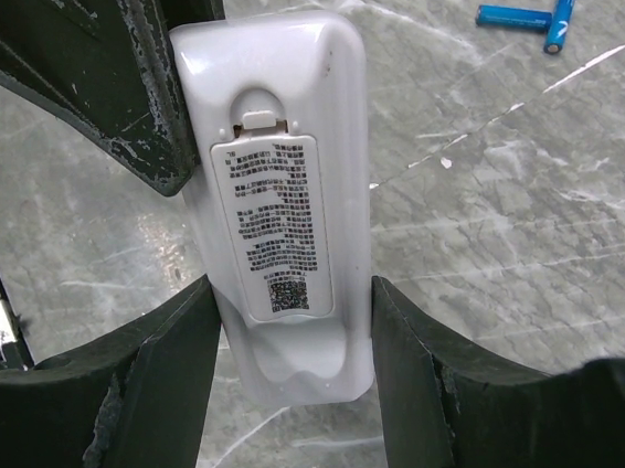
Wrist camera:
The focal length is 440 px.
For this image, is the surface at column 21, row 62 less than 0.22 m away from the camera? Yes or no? yes
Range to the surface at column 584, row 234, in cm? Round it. about 24 cm
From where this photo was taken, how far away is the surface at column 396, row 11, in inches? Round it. about 11 in
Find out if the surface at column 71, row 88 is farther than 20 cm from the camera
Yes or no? no
